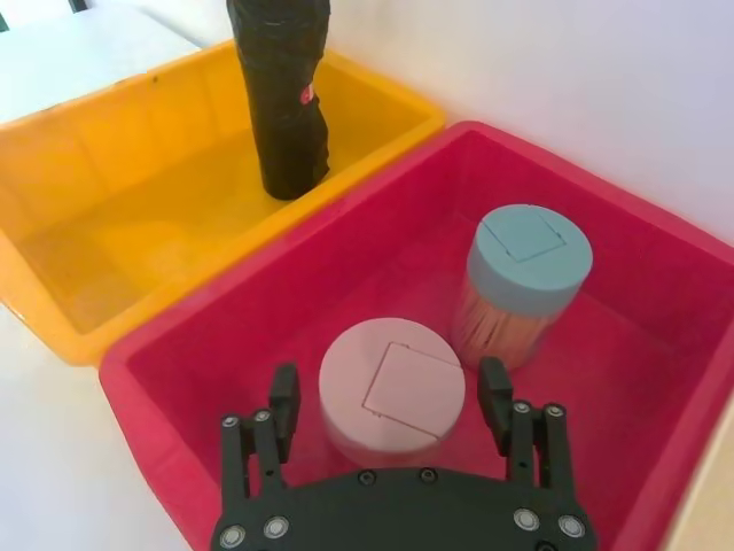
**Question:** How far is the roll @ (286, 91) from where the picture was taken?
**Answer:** 264 mm

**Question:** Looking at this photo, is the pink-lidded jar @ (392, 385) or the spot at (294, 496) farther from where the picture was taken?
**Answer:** the pink-lidded jar @ (392, 385)

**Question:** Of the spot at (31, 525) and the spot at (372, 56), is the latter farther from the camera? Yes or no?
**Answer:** yes

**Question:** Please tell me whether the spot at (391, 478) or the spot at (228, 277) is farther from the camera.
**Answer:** the spot at (228, 277)

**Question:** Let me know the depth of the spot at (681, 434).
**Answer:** 156 mm

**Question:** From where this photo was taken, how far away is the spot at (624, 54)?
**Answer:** 219 mm

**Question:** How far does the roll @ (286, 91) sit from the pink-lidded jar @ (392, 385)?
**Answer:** 191 mm

